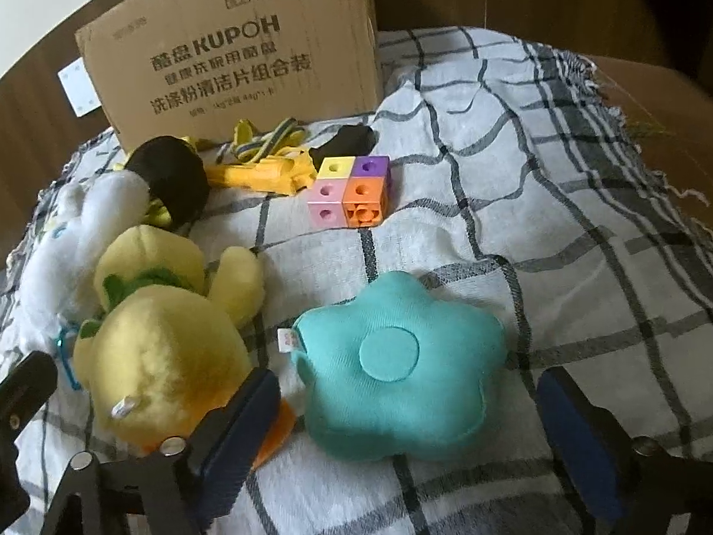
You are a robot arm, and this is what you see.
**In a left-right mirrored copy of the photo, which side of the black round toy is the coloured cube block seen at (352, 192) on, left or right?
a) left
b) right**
a

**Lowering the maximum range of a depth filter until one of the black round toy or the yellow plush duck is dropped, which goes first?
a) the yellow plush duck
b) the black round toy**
b

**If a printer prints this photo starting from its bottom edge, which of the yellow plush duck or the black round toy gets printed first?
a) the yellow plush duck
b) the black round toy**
a

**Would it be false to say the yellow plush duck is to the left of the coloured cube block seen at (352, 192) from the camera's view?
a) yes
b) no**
b

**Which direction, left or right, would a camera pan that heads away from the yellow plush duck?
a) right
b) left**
a

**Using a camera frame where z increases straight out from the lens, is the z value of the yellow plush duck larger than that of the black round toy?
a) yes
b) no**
b

